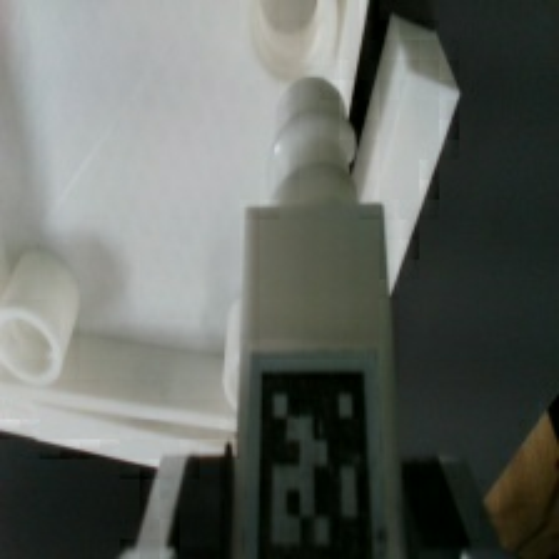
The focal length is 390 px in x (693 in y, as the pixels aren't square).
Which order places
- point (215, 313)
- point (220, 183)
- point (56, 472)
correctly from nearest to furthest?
point (220, 183), point (215, 313), point (56, 472)

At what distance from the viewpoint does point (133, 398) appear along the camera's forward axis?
0.234 meters

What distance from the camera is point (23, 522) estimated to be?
1.000 ft

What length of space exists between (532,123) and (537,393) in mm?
117

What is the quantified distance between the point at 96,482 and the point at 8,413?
8.2 cm

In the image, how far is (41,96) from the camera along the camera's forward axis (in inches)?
6.82

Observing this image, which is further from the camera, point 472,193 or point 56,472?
point 56,472

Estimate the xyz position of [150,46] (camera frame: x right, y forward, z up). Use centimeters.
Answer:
(-5.5, 16.5, 5.4)

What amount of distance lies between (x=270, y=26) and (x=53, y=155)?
10.7 cm

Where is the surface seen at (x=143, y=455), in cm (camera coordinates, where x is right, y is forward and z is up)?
(-8.1, 22.9, -5.9)

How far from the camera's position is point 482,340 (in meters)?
0.234

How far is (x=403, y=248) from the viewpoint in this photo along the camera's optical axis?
175mm

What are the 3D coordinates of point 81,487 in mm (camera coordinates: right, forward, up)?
(-147, 287, -87)

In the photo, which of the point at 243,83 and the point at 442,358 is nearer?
the point at 243,83

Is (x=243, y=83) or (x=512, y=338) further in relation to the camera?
(x=512, y=338)

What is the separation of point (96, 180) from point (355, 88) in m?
0.124

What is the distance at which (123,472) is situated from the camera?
0.280 metres

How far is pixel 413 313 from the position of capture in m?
0.225

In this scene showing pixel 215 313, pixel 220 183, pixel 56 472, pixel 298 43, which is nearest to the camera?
pixel 298 43

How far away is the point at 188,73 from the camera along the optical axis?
16.9cm

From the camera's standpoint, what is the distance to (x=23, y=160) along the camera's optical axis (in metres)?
0.185

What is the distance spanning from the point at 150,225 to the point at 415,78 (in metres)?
0.130

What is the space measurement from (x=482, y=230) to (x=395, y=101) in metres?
0.081
